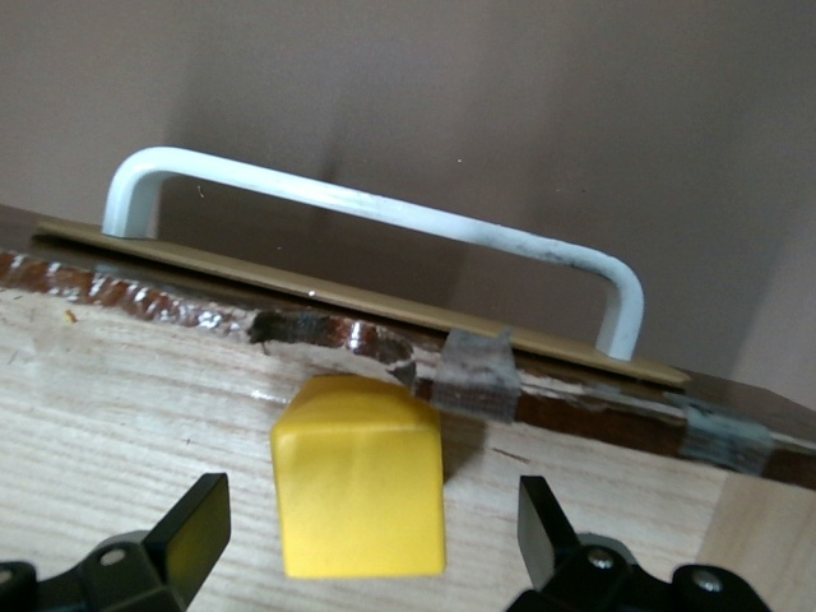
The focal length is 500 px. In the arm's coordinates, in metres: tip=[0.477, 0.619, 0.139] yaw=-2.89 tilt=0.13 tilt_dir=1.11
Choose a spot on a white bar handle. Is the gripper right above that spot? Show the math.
White bar handle: at (140, 175)
Where the gripper would land: (378, 487)
Gap right in the picture ≈ -0.070 m
Gap up in the picture ≈ 0.102 m
Picture right, in the arm's axes = (cos(yaw), sin(yaw)) = (cos(-2.89), sin(-2.89)) = (-0.969, -0.249)
Picture up, in the arm's axes = (-sin(yaw), cos(yaw)) = (0.249, -0.969)
Move = gap right * picture right + gap up * picture up = -0.070 * (-0.969, -0.249) + 0.102 * (0.249, -0.969) = (0.093, -0.081) m
Target = tip + move = (0.477, 0.619) + (0.093, -0.081) = (0.570, 0.538) m
Length of the move = sqrt(0.093^2 + (-0.081)^2) = 0.123 m
Lined up (within 0.02 m)? 0.123 >= 0.02, so no
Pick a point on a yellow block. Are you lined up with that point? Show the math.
Yellow block: at (355, 443)
Where the gripper would land: (378, 487)
Gap right in the picture ≈ -0.004 m
Gap up in the picture ≈ 0.026 m
Picture right, in the arm's axes = (cos(yaw), sin(yaw)) = (cos(-2.89), sin(-2.89)) = (-0.969, -0.249)
Picture up, in the arm's axes = (-sin(yaw), cos(yaw)) = (0.249, -0.969)
Move = gap right * picture right + gap up * picture up = -0.004 * (-0.969, -0.249) + 0.026 * (0.249, -0.969) = (0.010, -0.024) m
Target = tip + move = (0.477, 0.619) + (0.010, -0.024) = (0.487, 0.595) m
Length of the move = sqrt(0.010^2 + (-0.024)^2) = 0.026 m
Lined up (within 0.02 m)? 0.026 >= 0.02, so no
